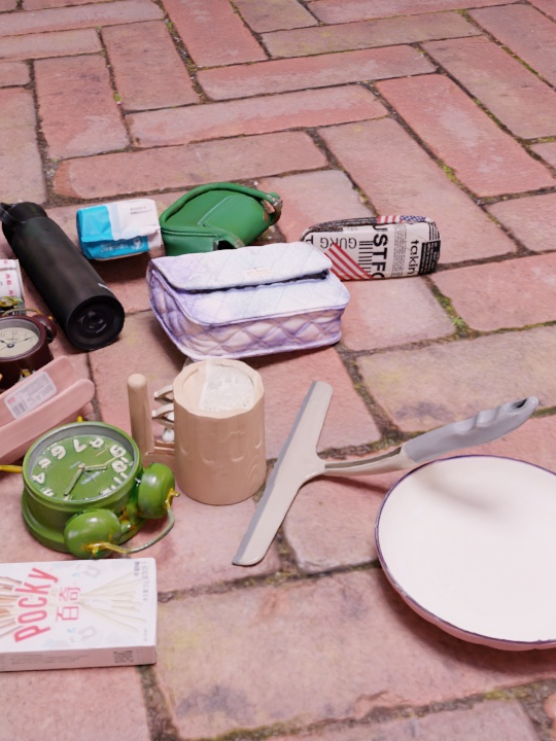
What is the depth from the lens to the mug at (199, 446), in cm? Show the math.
Edge pixels: (210, 358), (211, 505)
True size across the line of sight ≈ 13.0 cm
Size in pixels = sqrt((211 - 210)^2 + (505 - 358)^2) = 147 px
Focal length ≈ 940 px
Depth = focal length * true size / size in pixels = 940 * 13.0 / 147 = 83.1 cm
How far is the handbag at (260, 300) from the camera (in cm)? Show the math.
Edge pixels: (152, 312), (347, 288)
True size across the line of sight ≈ 20.5 cm
Size in pixels = sqrt((347 - 152)^2 + (312 - 288)^2) = 196 px
Depth = focal length * true size / size in pixels = 940 * 20.5 / 196 = 98.3 cm
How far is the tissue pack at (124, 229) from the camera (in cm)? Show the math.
Edge pixels: (78, 236), (159, 222)
True size across the line of sight ≈ 9.7 cm
Size in pixels = sqrt((159 - 78)^2 + (236 - 222)^2) = 82 px
Depth = focal length * true size / size in pixels = 940 * 9.7 / 82 = 111.2 cm
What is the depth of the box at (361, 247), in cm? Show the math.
Edge pixels: (300, 240), (438, 230)
True size across the line of sight ≈ 16.0 cm
Size in pixels = sqrt((438 - 300)^2 + (240 - 230)^2) = 138 px
Depth = focal length * true size / size in pixels = 940 * 16.0 / 138 = 109.0 cm
